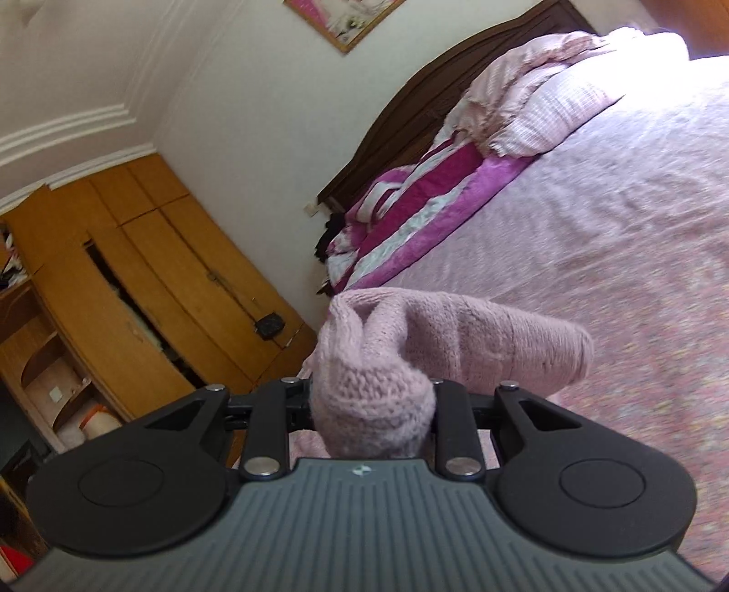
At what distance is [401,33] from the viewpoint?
5.391ft

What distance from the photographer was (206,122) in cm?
230.2

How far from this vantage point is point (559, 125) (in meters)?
0.866

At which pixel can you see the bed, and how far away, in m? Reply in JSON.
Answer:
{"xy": [614, 237], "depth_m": 0.334}

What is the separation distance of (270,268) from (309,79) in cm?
153.3

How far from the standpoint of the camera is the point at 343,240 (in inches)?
82.08

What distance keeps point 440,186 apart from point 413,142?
0.576 meters

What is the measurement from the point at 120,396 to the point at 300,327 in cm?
158.8

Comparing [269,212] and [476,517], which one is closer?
[476,517]

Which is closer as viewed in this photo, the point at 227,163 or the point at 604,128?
the point at 604,128

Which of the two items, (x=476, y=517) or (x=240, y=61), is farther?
(x=240, y=61)

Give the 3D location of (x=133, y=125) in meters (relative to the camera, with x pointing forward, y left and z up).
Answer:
(2.100, 1.906, 1.324)

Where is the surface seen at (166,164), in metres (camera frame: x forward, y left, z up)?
(2.588, 1.807, 1.106)

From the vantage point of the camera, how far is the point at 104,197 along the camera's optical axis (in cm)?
195.1

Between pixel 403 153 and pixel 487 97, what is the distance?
2.525 ft

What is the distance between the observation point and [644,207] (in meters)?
0.321

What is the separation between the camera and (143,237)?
210.1cm

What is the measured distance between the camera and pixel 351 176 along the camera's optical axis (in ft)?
7.036
